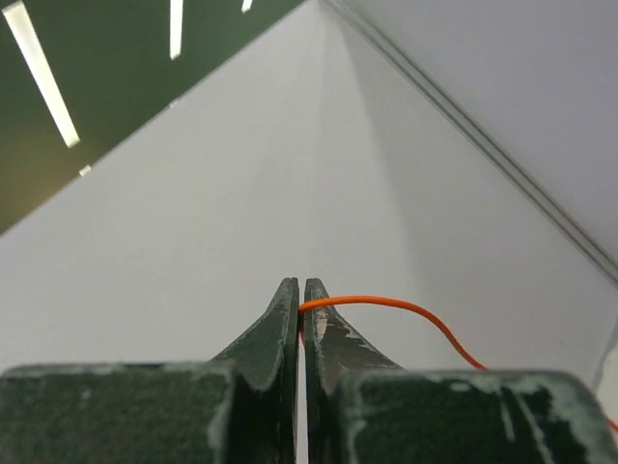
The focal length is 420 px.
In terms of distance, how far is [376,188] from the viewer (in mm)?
792

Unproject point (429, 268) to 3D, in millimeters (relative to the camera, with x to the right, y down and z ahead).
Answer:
(226, 68, 783)

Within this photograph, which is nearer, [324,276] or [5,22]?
[324,276]

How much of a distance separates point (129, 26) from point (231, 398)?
2.44 metres

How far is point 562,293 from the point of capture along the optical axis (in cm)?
86.2

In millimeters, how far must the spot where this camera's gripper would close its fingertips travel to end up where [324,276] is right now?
569

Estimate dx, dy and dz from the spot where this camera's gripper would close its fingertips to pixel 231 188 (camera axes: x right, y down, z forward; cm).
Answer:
(-13.0, -9.3, 55.8)

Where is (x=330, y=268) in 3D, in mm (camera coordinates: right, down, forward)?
(38, 63, 722)

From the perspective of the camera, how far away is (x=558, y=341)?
0.83 meters

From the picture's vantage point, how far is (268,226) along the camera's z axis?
2.325 feet

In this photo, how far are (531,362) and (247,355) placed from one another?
869 millimetres

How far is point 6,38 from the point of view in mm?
1685

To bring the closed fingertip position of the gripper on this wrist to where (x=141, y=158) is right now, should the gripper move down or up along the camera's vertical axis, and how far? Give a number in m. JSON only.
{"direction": "up", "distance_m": 0.139}

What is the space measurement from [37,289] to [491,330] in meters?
0.77

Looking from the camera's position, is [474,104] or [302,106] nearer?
[302,106]

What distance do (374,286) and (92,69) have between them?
196.4 centimetres

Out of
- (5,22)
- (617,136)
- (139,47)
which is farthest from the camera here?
(139,47)

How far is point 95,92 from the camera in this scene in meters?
2.12

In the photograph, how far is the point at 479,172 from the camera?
880 millimetres

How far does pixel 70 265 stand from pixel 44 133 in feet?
5.88

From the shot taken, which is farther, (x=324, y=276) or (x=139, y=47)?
(x=139, y=47)

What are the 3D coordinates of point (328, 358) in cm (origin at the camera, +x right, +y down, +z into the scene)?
(0.4, 2.4, 7.9)

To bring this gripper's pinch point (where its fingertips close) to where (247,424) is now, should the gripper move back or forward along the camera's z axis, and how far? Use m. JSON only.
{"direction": "back", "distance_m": 0.107}

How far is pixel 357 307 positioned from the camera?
72.2 cm

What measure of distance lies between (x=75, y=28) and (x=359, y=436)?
2.31 m

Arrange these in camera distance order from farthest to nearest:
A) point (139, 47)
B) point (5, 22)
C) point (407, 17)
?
point (139, 47)
point (5, 22)
point (407, 17)

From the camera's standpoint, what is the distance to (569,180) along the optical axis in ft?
2.73
